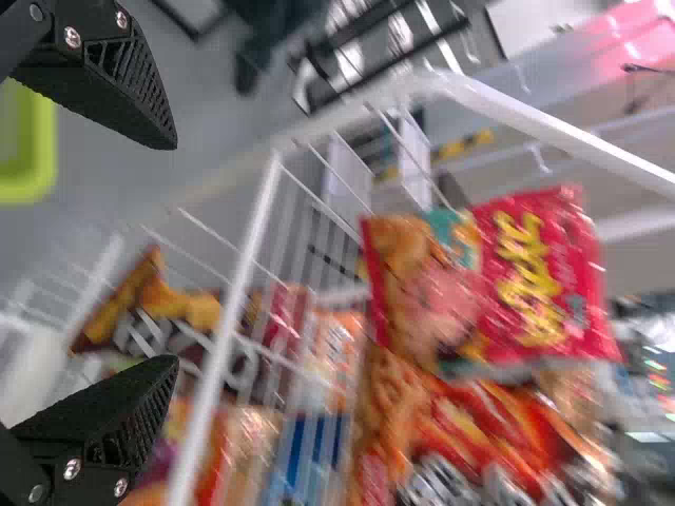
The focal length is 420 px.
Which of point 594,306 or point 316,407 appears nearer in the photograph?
point 594,306

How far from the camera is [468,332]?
39.2 cm

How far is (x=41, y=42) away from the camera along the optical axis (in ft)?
0.308

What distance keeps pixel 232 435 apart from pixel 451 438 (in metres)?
0.203

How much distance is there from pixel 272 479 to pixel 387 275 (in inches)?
8.73

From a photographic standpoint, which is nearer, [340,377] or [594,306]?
[594,306]

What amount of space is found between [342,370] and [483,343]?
20.1 cm

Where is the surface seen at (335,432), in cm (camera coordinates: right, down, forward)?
(-0.6, 18.4, 41.7)

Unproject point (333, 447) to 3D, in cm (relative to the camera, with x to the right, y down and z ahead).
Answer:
(-0.8, 19.3, 40.4)

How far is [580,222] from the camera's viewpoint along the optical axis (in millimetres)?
408

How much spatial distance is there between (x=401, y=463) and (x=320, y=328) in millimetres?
249

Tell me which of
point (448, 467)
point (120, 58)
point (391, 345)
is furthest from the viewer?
point (391, 345)

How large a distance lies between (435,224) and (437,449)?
0.667ft

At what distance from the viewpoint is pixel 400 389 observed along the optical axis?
1.134 ft

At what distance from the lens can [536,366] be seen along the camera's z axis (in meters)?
0.389

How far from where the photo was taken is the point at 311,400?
490 mm

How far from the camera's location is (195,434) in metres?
0.242

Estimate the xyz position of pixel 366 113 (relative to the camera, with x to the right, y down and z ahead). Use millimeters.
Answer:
(20, -111, 334)

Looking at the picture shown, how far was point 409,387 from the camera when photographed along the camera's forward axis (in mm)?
345

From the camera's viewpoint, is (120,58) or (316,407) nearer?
(120,58)

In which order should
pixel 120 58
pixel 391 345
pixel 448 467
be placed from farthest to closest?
pixel 391 345 > pixel 448 467 > pixel 120 58

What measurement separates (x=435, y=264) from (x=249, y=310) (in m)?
0.238

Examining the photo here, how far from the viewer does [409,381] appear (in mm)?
353
